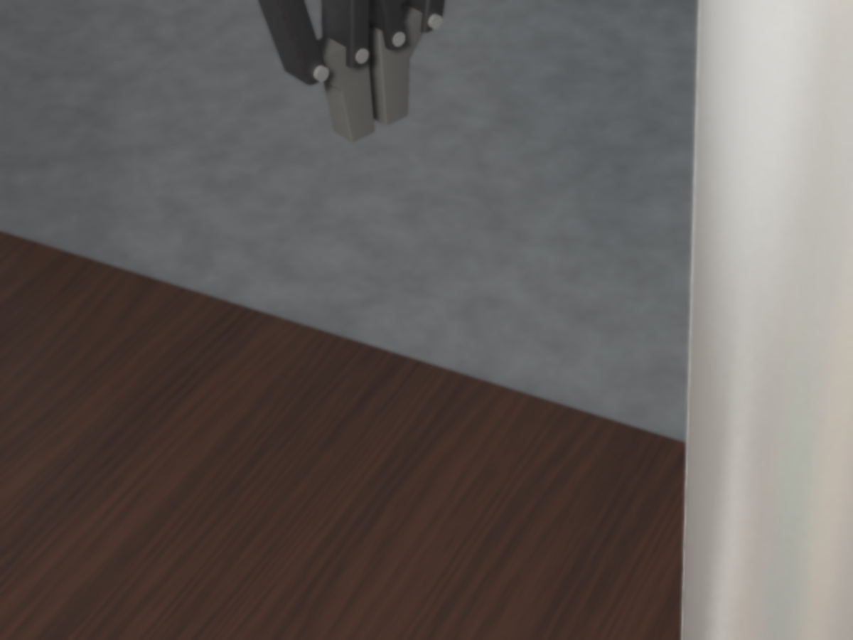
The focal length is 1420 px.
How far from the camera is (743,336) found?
0.133 metres

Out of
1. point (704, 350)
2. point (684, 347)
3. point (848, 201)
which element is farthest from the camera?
point (684, 347)

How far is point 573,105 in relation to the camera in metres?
2.519

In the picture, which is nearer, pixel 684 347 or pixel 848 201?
pixel 848 201

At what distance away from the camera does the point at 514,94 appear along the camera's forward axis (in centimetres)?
255.7

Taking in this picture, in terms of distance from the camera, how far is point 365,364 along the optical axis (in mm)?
779

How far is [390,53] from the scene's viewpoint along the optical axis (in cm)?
43.6

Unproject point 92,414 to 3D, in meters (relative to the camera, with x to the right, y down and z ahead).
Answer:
(-0.177, 0.050, 0.754)

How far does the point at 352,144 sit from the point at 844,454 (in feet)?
7.665

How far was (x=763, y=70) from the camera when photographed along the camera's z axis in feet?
0.391

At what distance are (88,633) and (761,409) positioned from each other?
0.551 m

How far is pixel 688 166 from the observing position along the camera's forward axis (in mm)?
2347

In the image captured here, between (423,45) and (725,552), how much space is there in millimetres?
2630

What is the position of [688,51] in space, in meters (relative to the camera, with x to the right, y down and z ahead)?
(0.491, -0.503, 2.663)

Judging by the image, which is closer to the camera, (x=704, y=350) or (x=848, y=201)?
(x=848, y=201)

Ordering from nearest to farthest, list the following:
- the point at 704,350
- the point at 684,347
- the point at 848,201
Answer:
the point at 848,201 → the point at 704,350 → the point at 684,347

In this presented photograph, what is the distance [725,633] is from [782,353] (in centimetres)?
3.7

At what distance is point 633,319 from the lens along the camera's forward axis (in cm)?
203.3

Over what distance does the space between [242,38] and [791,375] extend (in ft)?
8.946

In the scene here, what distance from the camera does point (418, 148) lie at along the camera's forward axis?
2422 millimetres

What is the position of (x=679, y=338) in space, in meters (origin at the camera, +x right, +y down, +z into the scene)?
(0.355, 0.025, 1.996)
